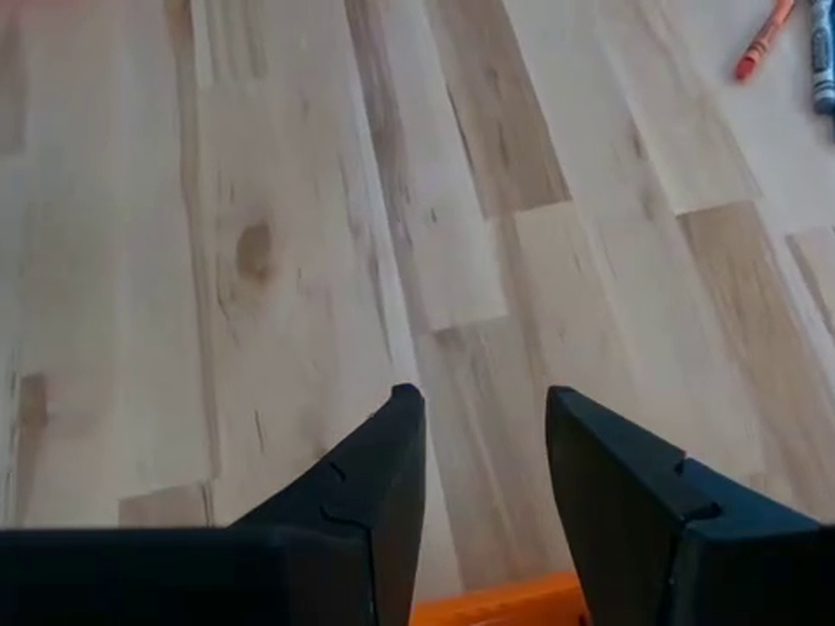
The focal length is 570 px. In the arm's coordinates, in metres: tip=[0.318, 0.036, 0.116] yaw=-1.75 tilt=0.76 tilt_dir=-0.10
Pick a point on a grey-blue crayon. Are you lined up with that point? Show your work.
Grey-blue crayon: pixel (825, 110)
Where the gripper would land if it went straight down: (493, 479)
Error right in the picture ≈ 0.172 m
Error up in the picture ≈ 0.174 m
Picture right, in the arm's axes = (cos(yaw), sin(yaw)) = (cos(-1.75), sin(-1.75)) = (-0.178, -0.984)
Picture up, in the arm's axes = (-sin(yaw), cos(yaw)) = (0.984, -0.178)
Move = error right * picture right + error up * picture up = 0.172 * (-0.178, -0.984) + 0.174 * (0.984, -0.178) = (0.141, -0.200) m
Goal = tip + move = (0.318, 0.036) + (0.141, -0.200) = (0.459, -0.164) m
Distance to move = sqrt(0.141^2 + (-0.200)^2) = 0.245 m
Lined up (within 0.02 m)? 0.245 >= 0.02, so no
